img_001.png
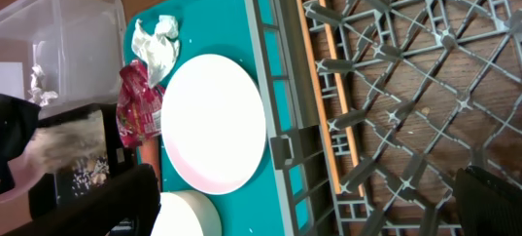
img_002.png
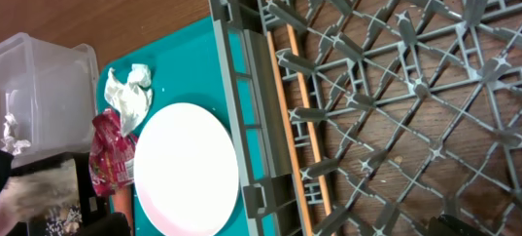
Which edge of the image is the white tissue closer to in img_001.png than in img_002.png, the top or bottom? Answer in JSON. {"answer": "top"}
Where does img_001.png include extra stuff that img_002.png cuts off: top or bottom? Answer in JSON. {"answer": "bottom"}
